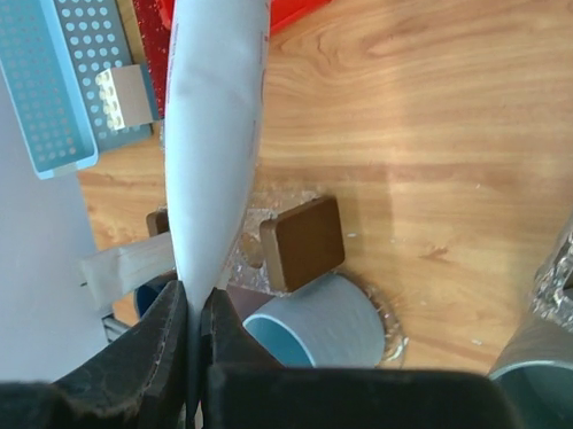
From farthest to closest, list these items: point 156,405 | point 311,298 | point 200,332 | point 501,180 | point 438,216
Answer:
1. point 311,298
2. point 438,216
3. point 501,180
4. point 200,332
5. point 156,405

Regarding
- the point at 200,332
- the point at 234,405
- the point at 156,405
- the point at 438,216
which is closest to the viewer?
the point at 234,405

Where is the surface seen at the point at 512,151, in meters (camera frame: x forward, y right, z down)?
(0.331, 0.140, -0.039)

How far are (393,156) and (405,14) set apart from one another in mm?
99

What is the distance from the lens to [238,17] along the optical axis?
0.15 metres

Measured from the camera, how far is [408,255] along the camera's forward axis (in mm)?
403

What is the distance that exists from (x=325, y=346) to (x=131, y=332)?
12.09 inches

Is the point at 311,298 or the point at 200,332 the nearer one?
the point at 200,332

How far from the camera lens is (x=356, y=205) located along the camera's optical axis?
42.2 centimetres

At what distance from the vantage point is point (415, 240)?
1.297 feet

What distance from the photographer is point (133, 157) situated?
2.079ft

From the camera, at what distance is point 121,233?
0.72 metres

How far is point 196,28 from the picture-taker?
146mm

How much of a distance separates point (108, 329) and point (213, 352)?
0.85m

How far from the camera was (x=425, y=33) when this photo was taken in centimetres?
34.4

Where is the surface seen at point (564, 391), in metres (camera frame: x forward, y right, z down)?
(0.332, 0.174, 0.113)

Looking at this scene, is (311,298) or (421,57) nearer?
(421,57)

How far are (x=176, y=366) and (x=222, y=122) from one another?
77 mm

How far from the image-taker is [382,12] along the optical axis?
35.8 cm

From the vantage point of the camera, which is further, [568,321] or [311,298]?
[311,298]

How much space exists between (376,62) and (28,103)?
51.5 centimetres

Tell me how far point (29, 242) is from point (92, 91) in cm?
36.2

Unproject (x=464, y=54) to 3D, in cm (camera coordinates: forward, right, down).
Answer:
(33.2, 11.0, -10.1)
